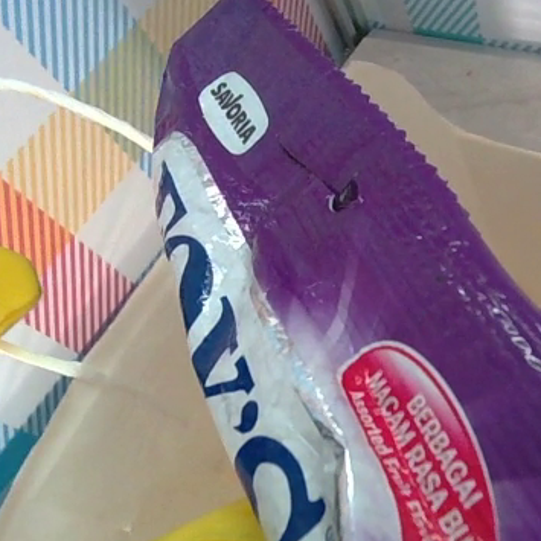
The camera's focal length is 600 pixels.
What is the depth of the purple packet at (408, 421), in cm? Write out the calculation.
Physical span ~ 3.8 cm
Edges: (267, 540), (540, 311)
Span in pixels = sqrt((540 - 267)**2 + (540 - 311)**2) = 356 px
Distance from the camera = focal length * physical span / span in pixels = 600 * 3.8 / 356 = 6.4 cm
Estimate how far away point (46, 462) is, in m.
0.18
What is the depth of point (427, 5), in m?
0.60
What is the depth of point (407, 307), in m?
0.06
